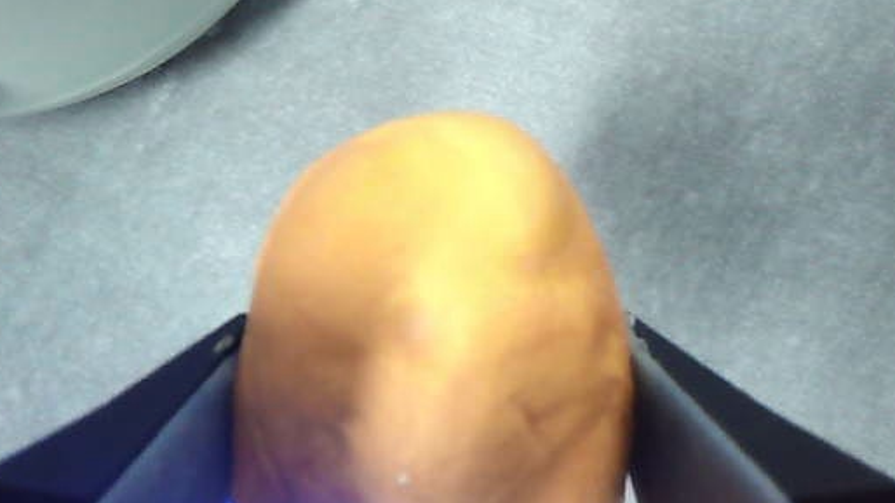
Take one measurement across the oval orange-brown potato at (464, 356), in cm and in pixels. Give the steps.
Physical size ≈ 5.4 cm
Opposite edges: (238, 355), (628, 358)
Size in pixels = √((628 - 238)² + (358 - 355)²) = 390 px
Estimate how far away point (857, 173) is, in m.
0.25
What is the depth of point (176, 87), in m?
0.29
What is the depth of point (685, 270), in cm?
25.5
